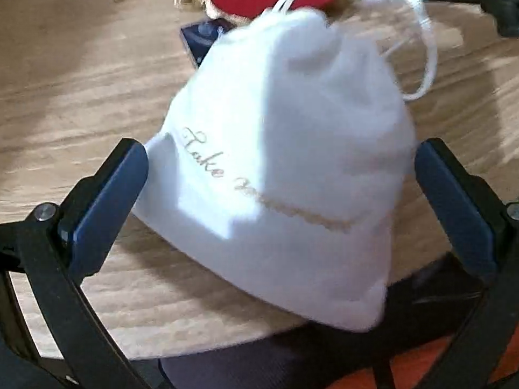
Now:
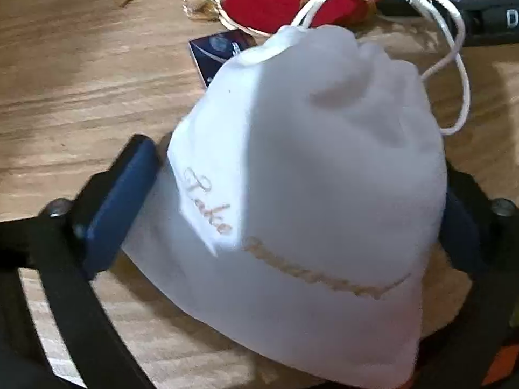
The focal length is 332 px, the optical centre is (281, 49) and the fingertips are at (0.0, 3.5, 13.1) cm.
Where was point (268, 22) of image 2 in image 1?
[250, 9]
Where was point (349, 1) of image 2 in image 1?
out of view
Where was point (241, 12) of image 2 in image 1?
[225, 1]
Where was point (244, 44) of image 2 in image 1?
[228, 28]
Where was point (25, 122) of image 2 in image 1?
[36, 105]
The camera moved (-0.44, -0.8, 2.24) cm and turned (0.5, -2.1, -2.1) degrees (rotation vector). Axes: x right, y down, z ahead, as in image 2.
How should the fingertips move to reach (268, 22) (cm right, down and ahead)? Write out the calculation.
In image 1: (250, 9)
Lens distortion: small
Without the rotation = (250, 9) rotated by (-0.5, 2.1, 2.1) degrees = (264, 11)
Disparity in y = 11 - 22 = -11 px
Pixels from centre = 11 - 49 = -38 px
Depth = (focal length × move down - pixels from centre × move ahead) / disparity = (332 × (-0.8) - (-38) × 2.24) / (-11) = (-265.6 - (-85.12)) / (-11) = -180.48 / (-11) = 16.4 cm
Right of the camera = (x - centre x) × depth / focal length = (268 - 281) × 16.4 / 332 = -0.6 cm
Down from the camera = (y - centre y) × depth / focal length = (22 - 49) × 16.4 / 332 = -1.3 cm
From the fingertips = (right, down, depth) - fingertips = (-0.6, -1.3, 16.4) - (0.0, 3.5, 13.1) = (-0.6, -4.8, 3.3) cm
Between the fingers? no
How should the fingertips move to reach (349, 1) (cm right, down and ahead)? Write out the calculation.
In image 1: out of view, so can't triangulate
Depth ≈ 15.8 cm
Right of the camera = (x - centre x) × depth / focal length = (349 - 281) × 15.8 / 332 = 3.2 cm
Down from the camera = (y - centre y) × depth / focal length = (1 - 49) × 15.8 / 332 = -2.3 cm
From the fingertips = (right, down, depth) - fingertips = (3.2, -2.3, 15.8) - (0.0, 3.5, 13.1) = (3.2, -5.8, 2.7) cm
Between the fingers? no
